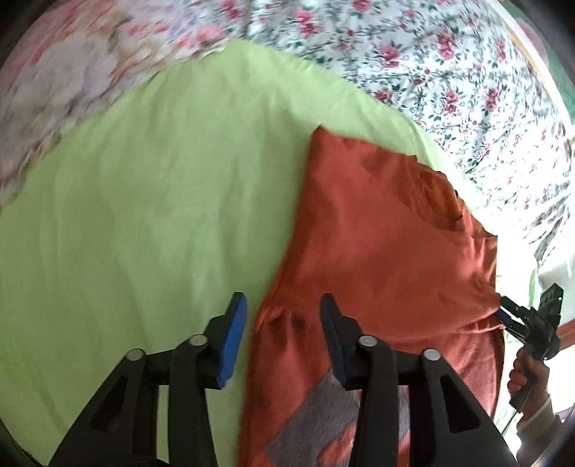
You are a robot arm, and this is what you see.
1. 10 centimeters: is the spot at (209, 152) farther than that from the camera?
Yes.
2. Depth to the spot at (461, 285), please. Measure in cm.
25 centimeters.
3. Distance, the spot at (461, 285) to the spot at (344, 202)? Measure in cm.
24 centimeters.
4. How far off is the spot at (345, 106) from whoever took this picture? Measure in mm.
290 millimeters.
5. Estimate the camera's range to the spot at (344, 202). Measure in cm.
23 centimeters.
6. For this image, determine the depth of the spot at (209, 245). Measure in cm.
18 centimeters.
